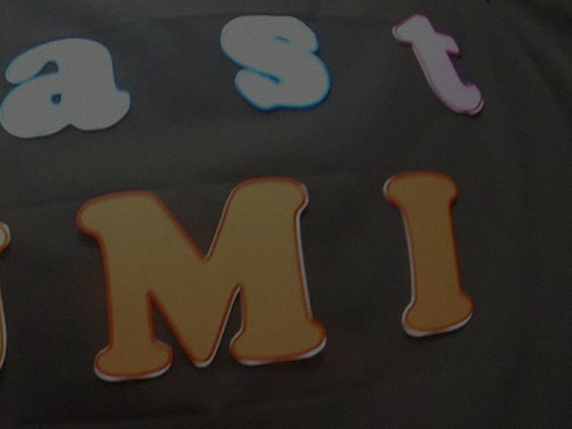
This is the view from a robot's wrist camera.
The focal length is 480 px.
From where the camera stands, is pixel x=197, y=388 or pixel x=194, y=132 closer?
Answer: pixel x=197, y=388
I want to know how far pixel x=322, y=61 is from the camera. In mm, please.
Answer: 926 mm
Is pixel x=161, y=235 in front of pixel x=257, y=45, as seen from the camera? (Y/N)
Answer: Y
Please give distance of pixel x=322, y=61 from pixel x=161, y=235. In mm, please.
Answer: 532 mm
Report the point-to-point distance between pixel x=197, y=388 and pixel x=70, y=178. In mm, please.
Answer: 433 mm
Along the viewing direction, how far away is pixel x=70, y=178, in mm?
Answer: 713 mm
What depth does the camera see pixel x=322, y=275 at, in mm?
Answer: 773 mm
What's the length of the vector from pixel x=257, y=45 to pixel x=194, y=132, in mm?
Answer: 278 mm
